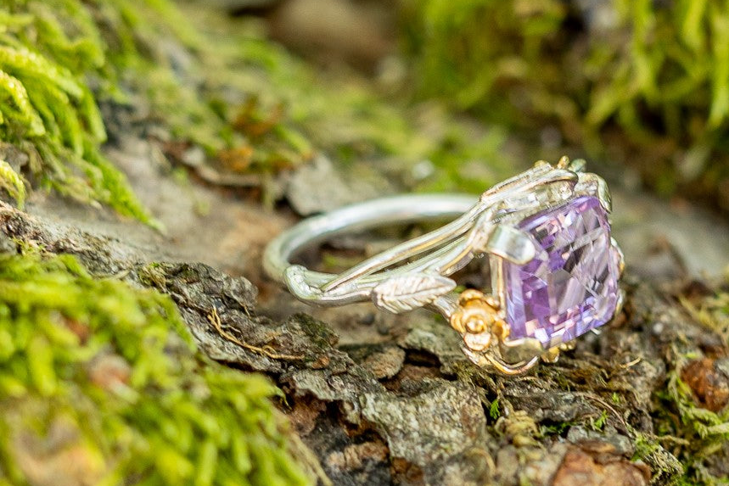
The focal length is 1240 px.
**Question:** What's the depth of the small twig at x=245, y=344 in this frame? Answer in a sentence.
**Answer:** It's about 0.085 m away.

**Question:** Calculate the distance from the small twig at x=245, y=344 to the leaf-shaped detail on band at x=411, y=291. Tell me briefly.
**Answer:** About 0.012 m, straight-line.

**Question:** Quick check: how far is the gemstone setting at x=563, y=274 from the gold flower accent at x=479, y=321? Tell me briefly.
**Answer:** Estimated: 0.007 m.

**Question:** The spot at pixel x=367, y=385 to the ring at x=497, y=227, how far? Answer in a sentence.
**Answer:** It's about 0.014 m.

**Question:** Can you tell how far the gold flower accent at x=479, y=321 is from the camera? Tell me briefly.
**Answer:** 0.088 m from the camera.

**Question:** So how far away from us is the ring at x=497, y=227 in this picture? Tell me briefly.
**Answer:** About 0.088 m from the camera.

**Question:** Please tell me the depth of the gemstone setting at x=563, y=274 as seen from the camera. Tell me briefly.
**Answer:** 0.090 m, roughly.

